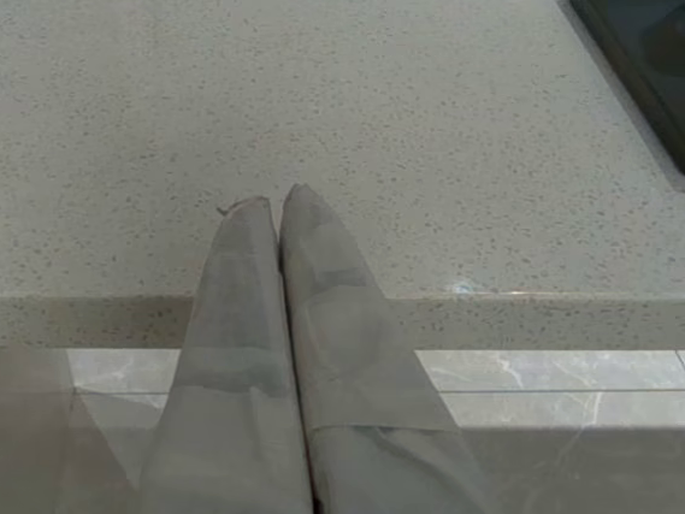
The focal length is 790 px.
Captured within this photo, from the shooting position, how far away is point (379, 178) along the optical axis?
0.454 m

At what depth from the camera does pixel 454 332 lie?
402 millimetres

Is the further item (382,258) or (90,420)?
(90,420)

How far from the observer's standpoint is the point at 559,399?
56.88 inches

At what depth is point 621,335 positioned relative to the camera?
1.374 feet

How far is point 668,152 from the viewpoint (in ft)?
1.634

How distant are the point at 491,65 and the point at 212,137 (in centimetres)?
21.1

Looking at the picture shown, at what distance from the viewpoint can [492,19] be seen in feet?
2.035

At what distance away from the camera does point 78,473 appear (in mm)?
1223

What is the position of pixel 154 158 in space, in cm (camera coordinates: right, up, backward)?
(-11.0, 5.8, -44.6)

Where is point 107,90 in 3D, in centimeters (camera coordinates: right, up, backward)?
(-15.4, 10.9, -49.7)

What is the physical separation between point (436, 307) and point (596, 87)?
0.801 feet

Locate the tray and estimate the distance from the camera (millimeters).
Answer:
(648, 54), 583 millimeters

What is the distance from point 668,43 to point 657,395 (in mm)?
1013

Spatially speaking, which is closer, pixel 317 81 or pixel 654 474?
pixel 317 81

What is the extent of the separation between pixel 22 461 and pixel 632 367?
107.7cm

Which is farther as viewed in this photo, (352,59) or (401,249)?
(352,59)

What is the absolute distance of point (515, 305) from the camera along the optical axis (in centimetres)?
39.6
